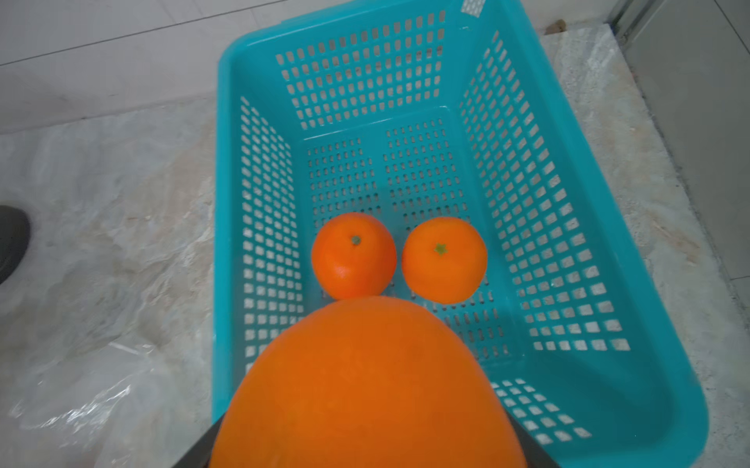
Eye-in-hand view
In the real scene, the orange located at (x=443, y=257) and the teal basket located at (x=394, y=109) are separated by 199 millimetres, point to point.
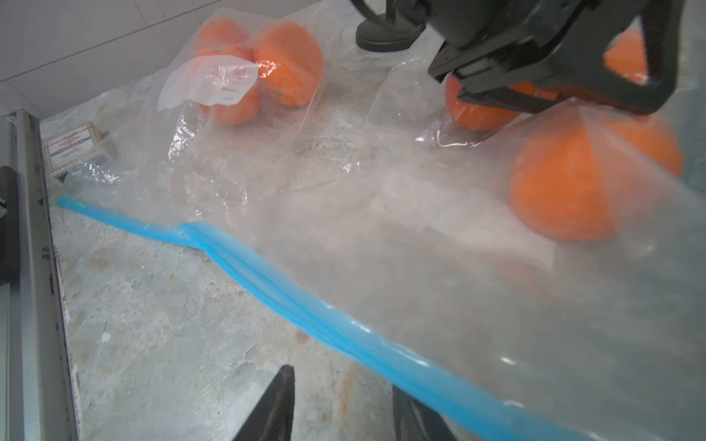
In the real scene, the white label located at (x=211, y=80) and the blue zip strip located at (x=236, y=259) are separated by 187 millimetres, point to point.
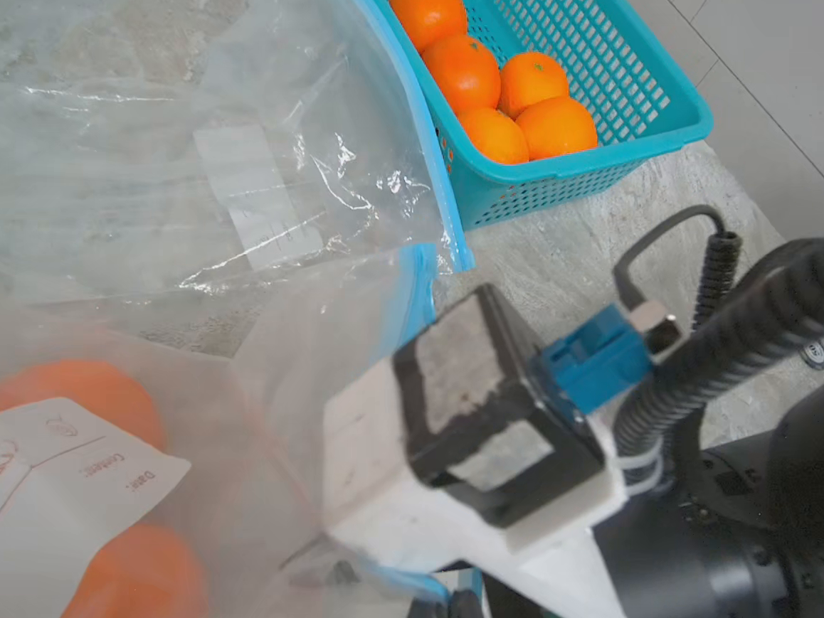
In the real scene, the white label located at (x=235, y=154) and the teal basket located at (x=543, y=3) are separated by 353 millimetres, point to point.
